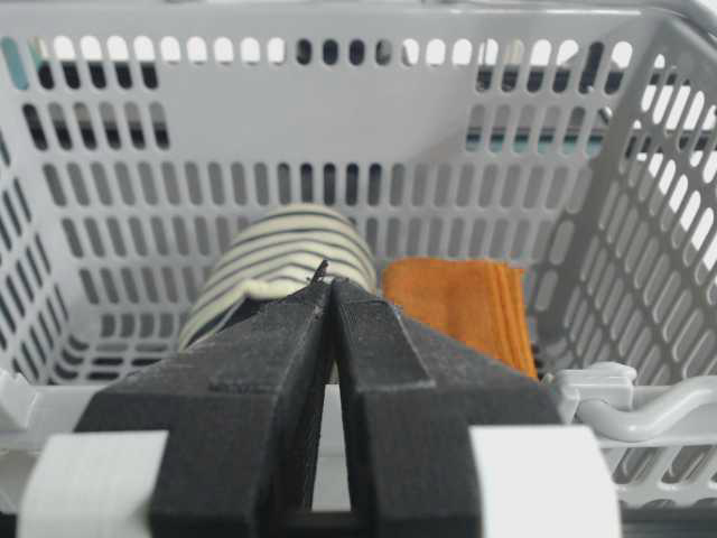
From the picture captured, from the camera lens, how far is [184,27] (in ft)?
1.211

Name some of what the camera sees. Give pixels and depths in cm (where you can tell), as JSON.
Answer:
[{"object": "cloth", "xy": [454, 304], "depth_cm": 43.7}, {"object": "hinged basket handle", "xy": [641, 413]}, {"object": "slipper", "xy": [286, 252]}]

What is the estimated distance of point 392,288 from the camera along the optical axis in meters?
0.447

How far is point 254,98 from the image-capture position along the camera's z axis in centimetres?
40.9
